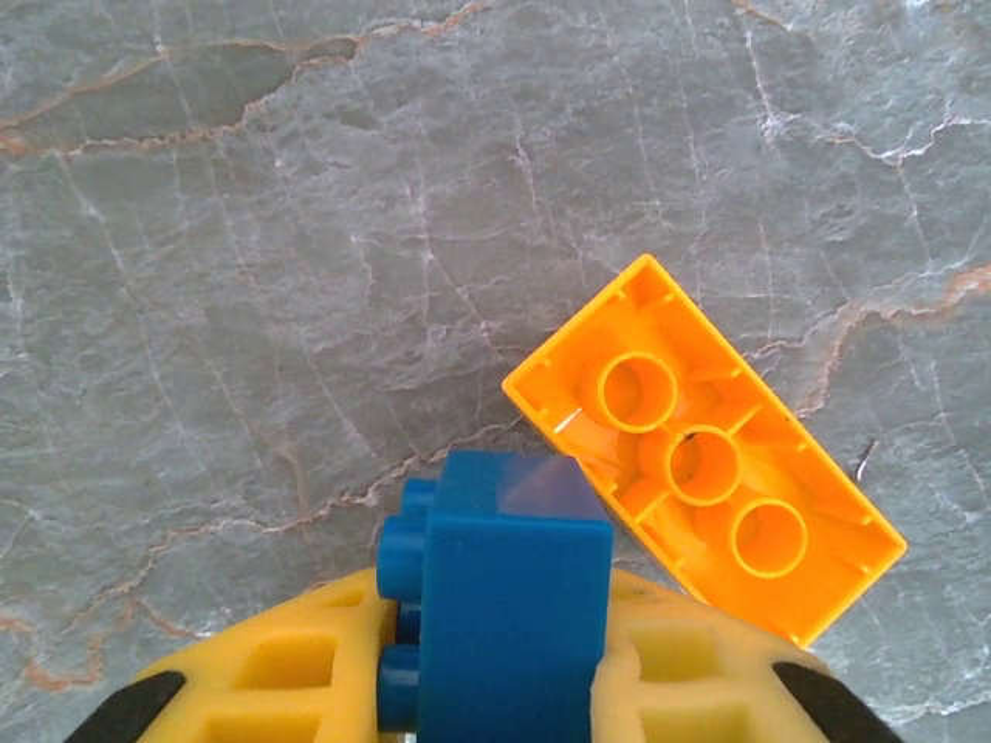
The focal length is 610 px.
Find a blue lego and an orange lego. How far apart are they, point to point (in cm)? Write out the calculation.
Blue lego: pixel (500, 545), depth ≈ 6.3 cm
Orange lego: pixel (638, 390), depth ≈ 11.5 cm
Offset in the image plane ≈ 3.1 cm
Depth offset = 11.5 − 6.3 = 5.2 cm
Total distance = √(offset in the image plane² + depth offset²) = √(3.1² + 5.2²) = 6.1 cm
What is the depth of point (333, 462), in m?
0.116
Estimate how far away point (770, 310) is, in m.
0.120
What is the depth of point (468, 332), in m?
0.118
